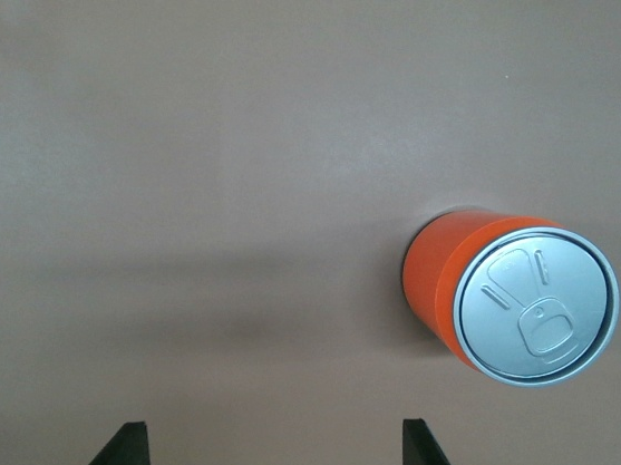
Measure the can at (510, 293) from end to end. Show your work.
Real size ~ 25.1 cm
Opposite edges: (412, 244), (608, 342)
Size in pixels = sqrt((608 - 412)**2 + (342 - 244)**2) = 219 px
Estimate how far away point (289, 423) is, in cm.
68.0
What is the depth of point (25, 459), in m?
0.699
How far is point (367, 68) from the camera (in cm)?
58.6
